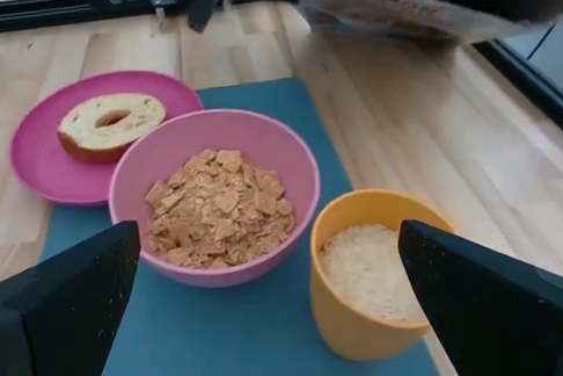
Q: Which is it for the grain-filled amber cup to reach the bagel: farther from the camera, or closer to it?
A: Farther
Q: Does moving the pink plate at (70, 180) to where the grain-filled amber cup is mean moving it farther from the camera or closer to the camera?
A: Closer
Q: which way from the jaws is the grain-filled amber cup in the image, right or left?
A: Right
